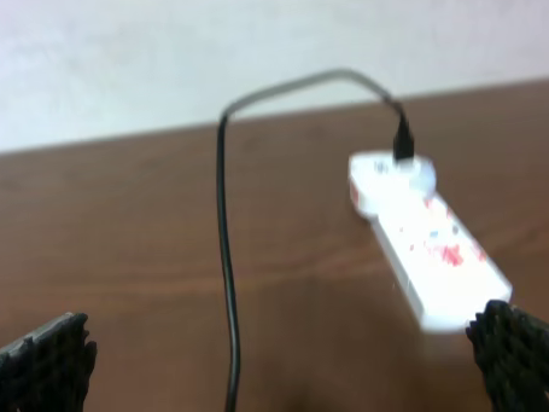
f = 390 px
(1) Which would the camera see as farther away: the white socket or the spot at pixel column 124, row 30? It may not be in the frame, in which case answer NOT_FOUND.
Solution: Looks like the spot at pixel column 124, row 30.
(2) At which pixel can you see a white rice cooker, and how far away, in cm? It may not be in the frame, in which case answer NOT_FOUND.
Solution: NOT_FOUND
